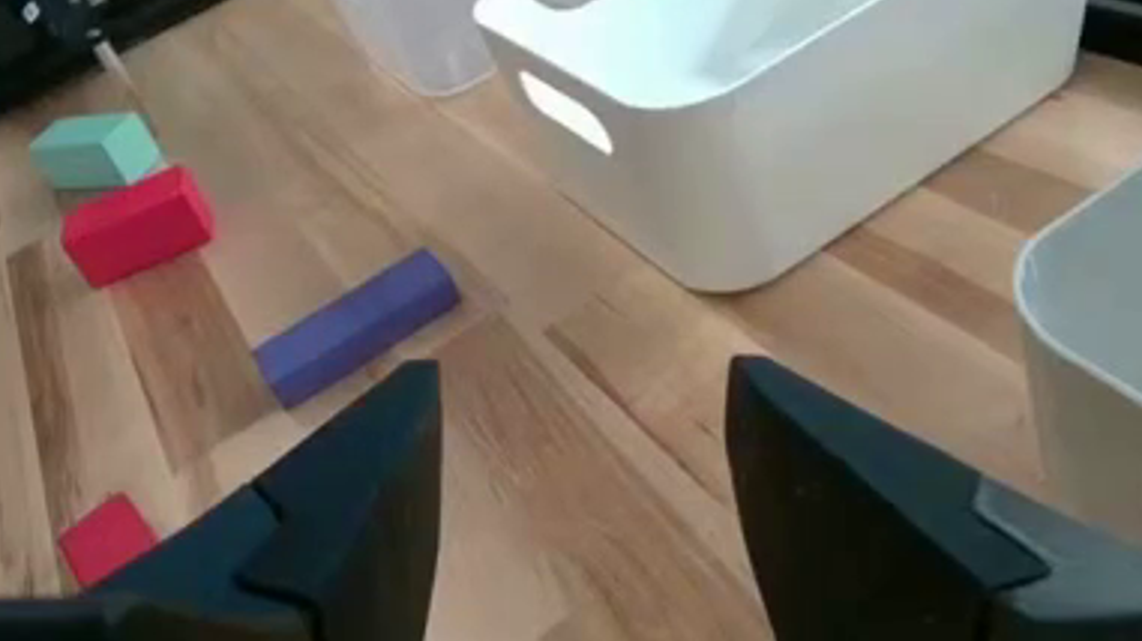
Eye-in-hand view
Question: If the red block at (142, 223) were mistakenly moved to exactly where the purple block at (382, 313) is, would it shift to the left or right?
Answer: Right

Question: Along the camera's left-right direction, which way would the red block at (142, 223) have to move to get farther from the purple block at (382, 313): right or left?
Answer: Left

